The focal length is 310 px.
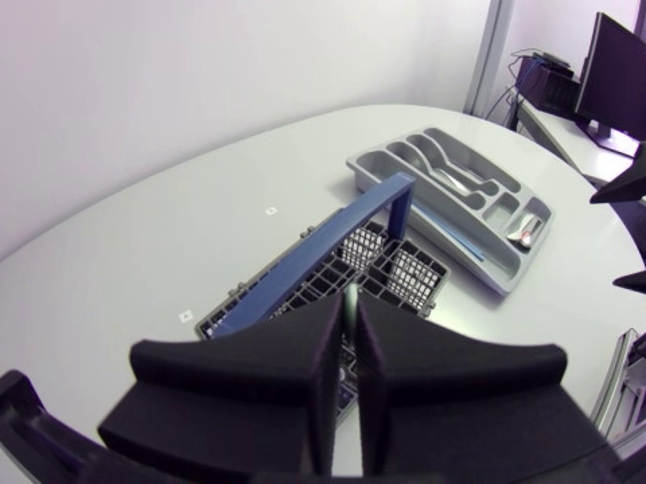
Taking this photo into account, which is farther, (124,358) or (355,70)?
(355,70)

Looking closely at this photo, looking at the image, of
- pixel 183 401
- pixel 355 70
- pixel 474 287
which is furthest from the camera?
pixel 355 70

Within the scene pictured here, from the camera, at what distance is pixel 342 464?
0.267 meters

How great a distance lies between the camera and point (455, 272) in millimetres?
440

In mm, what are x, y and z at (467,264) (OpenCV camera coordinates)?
(220, 37, 429)

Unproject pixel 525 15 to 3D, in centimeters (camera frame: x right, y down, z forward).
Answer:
(99.1, -112.0, 94.6)

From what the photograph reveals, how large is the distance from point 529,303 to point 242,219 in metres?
0.493

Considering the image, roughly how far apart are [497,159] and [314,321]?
0.784 metres

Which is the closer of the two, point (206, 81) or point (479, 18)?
point (206, 81)

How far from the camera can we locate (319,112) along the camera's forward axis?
0.794 metres

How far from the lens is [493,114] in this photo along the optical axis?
1299 millimetres

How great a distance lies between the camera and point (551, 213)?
490 millimetres

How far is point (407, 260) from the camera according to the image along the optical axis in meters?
0.322

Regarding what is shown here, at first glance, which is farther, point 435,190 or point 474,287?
point 435,190

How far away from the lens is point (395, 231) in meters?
0.318

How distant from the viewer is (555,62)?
84.3 centimetres

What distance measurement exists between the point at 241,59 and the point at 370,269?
542 millimetres

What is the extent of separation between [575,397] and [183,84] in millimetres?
880

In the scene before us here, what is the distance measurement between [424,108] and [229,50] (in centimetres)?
61.2

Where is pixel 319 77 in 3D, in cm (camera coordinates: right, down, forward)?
(-1.5, -42.8, 71.4)

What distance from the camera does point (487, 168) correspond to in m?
0.580

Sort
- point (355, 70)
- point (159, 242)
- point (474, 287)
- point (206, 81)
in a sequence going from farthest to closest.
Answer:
point (355, 70) → point (206, 81) → point (159, 242) → point (474, 287)

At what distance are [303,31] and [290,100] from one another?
182 mm
